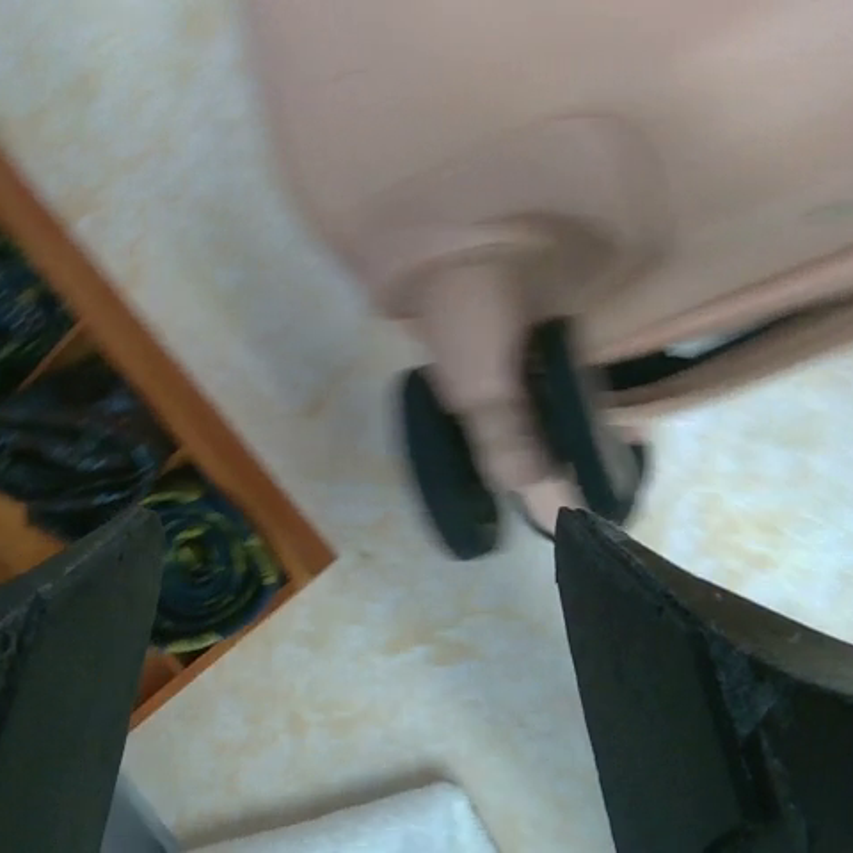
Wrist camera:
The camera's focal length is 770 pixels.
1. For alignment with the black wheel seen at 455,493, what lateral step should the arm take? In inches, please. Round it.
1 inch right
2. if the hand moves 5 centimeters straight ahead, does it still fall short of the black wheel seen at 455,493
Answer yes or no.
no
